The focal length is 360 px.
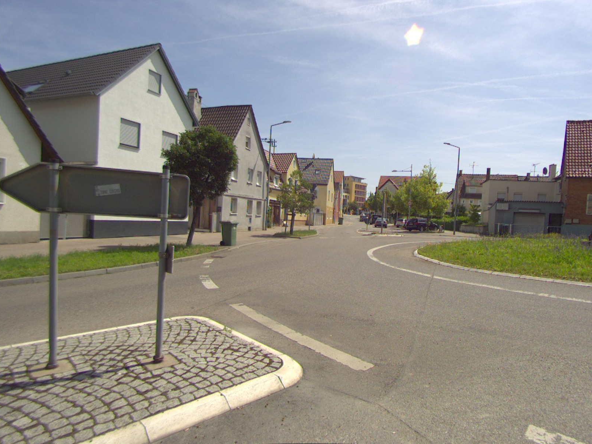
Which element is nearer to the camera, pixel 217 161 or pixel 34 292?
pixel 34 292

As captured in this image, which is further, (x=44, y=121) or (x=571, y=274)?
(x=44, y=121)

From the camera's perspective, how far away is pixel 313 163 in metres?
52.8

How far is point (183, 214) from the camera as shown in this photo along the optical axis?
3480 mm

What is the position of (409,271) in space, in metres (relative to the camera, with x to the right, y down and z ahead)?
(3.08, 1.30, 9.72)

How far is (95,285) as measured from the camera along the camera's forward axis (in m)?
7.27

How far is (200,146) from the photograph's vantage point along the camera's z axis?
1284 cm

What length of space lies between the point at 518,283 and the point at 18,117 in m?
16.1

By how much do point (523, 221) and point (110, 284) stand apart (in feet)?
111

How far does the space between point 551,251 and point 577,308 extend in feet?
19.7

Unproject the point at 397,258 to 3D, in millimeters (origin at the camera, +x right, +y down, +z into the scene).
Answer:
(3532, 1227, 12560)

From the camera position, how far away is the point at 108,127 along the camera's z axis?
16446 mm

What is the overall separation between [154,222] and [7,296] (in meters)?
4.66

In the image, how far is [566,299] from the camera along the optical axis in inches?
258

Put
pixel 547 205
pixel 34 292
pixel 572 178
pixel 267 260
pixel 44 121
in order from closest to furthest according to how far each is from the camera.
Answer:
pixel 34 292
pixel 267 260
pixel 44 121
pixel 572 178
pixel 547 205

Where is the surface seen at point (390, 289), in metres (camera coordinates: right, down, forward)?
(1.95, 1.33, 7.40)

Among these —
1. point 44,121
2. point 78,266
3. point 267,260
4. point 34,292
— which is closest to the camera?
point 34,292

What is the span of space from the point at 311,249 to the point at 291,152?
25093 millimetres

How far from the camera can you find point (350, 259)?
1217 centimetres

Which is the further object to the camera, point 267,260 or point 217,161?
point 217,161

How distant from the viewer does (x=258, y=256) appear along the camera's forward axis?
1228 cm

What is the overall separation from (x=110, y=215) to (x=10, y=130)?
1286 cm

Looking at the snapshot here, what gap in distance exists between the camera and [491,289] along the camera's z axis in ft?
24.7
